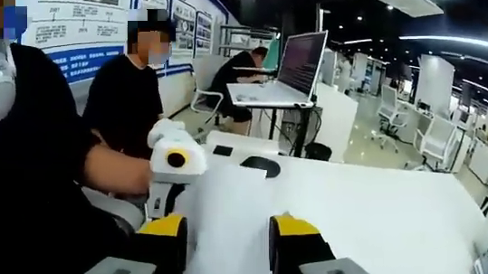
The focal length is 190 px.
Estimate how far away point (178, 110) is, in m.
3.035
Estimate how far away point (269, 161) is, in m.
0.473
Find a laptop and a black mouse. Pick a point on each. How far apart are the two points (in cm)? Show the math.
Laptop: pixel (291, 90), depth ≈ 68.7 cm
Black mouse: pixel (259, 163), depth ≈ 46.4 cm
Difference across the image ≈ 28.8 cm
Depth difference = 68.7 − 46.4 = 22.3 cm
Total distance = √(difference across the image² + depth difference²) = √(28.8² + 22.3²) = 36.4 cm
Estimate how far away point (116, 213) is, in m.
0.386
